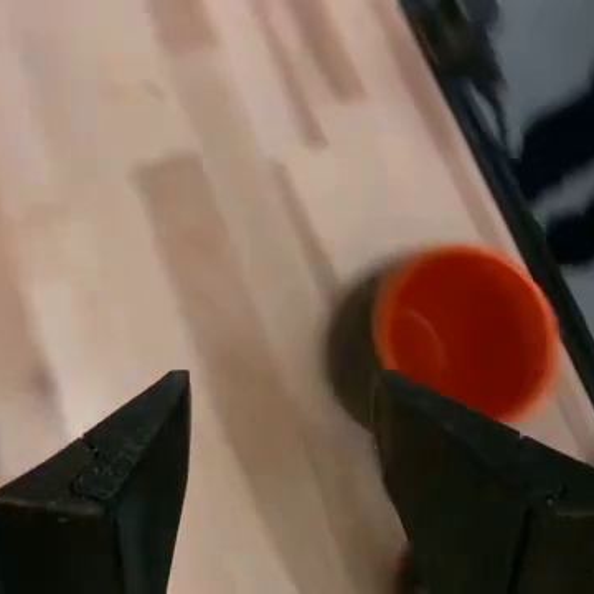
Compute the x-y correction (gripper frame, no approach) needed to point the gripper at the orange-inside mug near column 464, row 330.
Right by 12.0 centimeters, then down by 6.2 centimeters.

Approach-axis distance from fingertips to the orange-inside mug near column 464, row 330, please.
18.2 centimeters.

